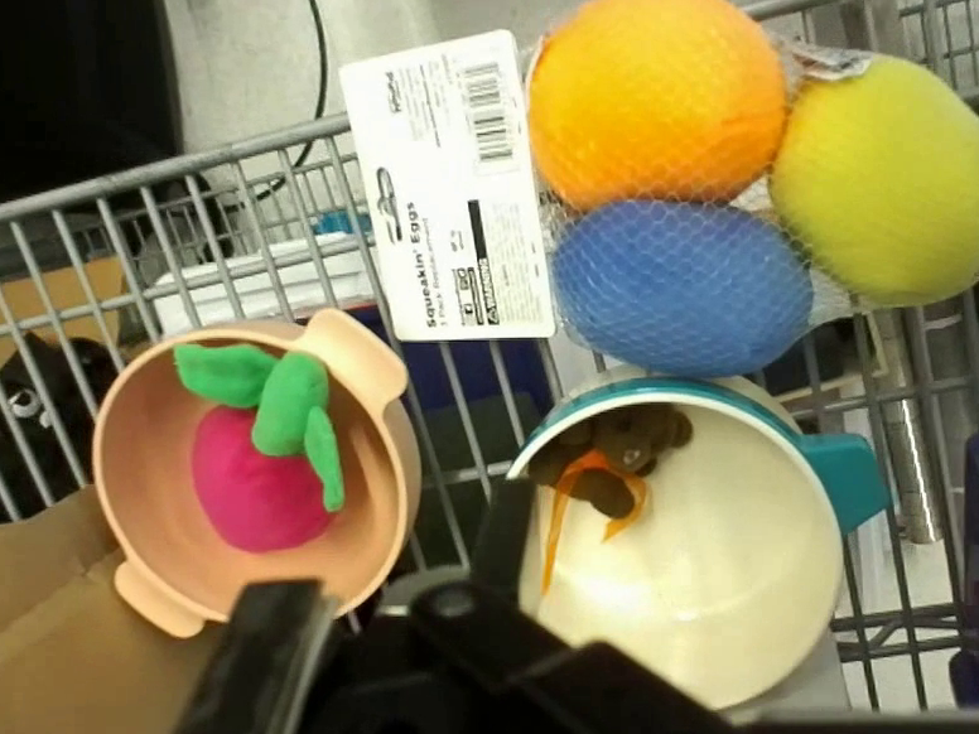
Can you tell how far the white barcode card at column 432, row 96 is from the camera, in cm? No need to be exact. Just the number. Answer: 32
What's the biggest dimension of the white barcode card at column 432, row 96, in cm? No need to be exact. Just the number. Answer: 10
